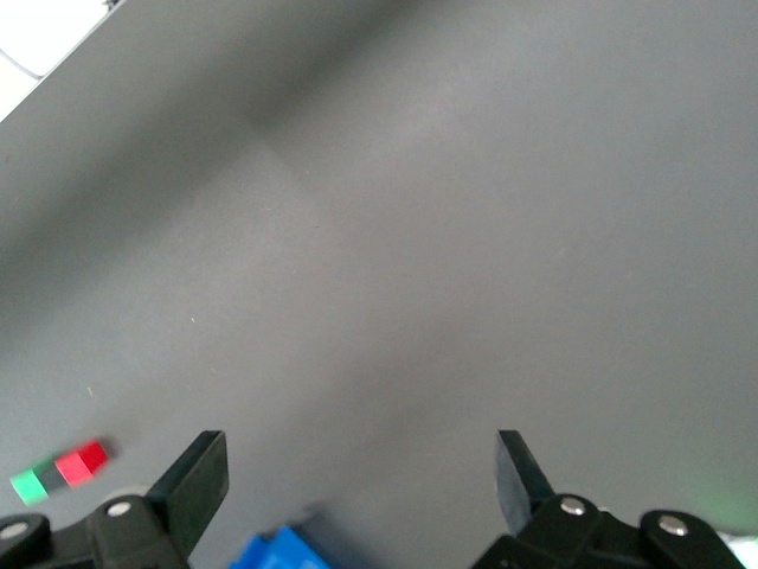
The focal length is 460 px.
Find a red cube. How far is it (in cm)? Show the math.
Pixel: (79, 465)
Opposite edges: (75, 449), (91, 479)
Span in the image = √((91 - 75)² + (479 - 449)²) = 34 px
Real span ≈ 4.4 cm
Depth = focal length · real span / span in the image = 460 · 4.4 / 34 = 59.5 cm
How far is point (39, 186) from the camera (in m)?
0.540
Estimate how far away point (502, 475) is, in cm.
13.8
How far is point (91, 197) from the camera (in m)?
0.541
